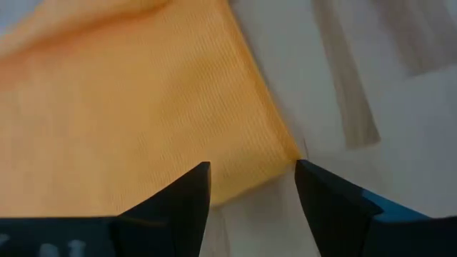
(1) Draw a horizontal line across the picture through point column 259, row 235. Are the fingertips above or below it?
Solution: above
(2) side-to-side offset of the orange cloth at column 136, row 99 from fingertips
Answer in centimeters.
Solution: left 7.3 cm
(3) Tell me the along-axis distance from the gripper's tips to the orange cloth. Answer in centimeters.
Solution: 5.3 cm
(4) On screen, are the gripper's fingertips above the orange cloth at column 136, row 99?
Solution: no
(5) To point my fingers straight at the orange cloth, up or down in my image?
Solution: up
